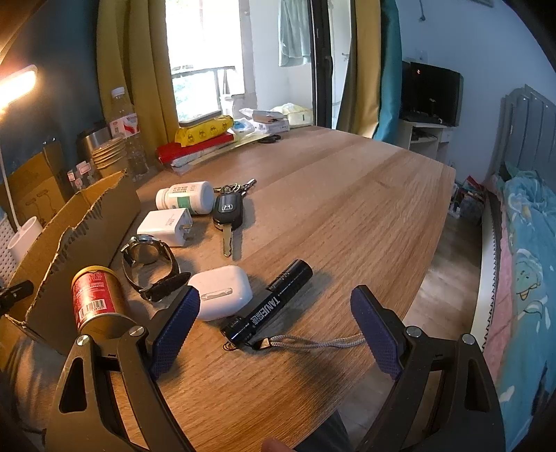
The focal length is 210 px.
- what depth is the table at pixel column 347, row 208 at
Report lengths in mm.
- 259 mm
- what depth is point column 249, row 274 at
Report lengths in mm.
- 194 mm
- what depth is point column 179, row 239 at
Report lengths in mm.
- 221 mm
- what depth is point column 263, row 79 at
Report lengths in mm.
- 1976 mm
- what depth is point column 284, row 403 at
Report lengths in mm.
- 104 mm
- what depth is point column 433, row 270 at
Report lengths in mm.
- 996 mm
